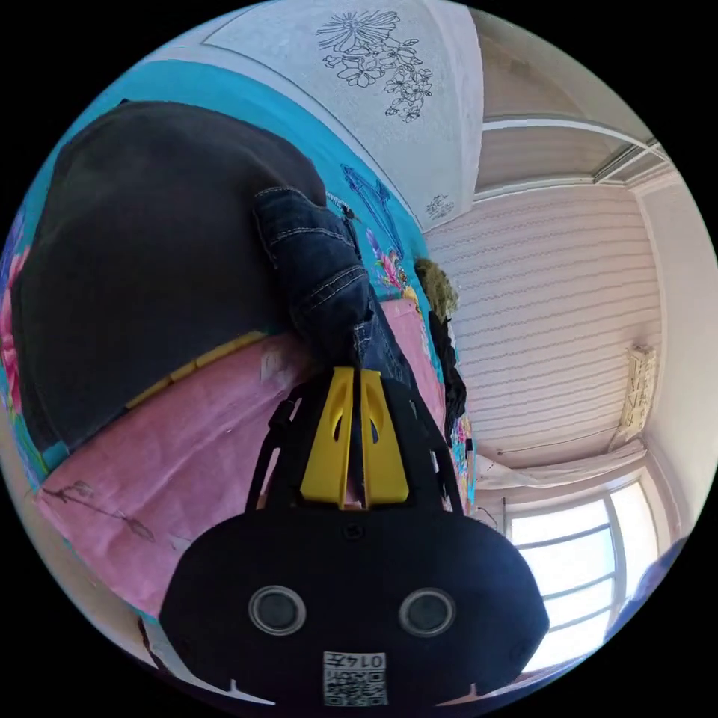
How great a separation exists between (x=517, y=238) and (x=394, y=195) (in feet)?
4.111

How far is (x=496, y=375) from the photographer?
1.815 m

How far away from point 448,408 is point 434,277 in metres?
0.688

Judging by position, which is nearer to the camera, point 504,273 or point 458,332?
point 504,273

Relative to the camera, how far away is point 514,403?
1809mm

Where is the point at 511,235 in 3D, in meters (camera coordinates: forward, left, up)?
(1.301, -1.254, 1.099)

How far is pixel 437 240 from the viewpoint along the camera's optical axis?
5.331ft

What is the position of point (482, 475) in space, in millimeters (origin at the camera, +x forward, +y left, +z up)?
(2018, -1375, -1258)

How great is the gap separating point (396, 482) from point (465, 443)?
1.578 meters

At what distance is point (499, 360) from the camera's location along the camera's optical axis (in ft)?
5.756

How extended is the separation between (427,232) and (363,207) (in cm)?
146.4

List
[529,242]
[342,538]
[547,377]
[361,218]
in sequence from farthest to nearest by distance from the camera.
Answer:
[547,377] > [529,242] > [361,218] > [342,538]

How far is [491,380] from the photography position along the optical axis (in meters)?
1.856

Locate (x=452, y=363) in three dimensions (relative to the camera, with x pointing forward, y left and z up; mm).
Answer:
(1110, -498, 19)

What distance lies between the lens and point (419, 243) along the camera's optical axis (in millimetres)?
1273

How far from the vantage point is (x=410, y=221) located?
45.03 inches

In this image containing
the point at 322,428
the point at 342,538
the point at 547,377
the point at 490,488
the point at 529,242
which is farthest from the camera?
the point at 490,488

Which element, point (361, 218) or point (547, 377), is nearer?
point (361, 218)

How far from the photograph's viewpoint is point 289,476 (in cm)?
6.3

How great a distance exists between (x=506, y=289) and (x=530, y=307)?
0.271 m

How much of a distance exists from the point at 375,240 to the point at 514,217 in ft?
5.475

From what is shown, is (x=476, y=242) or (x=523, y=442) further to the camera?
(x=523, y=442)

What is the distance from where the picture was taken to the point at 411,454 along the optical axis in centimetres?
7.3
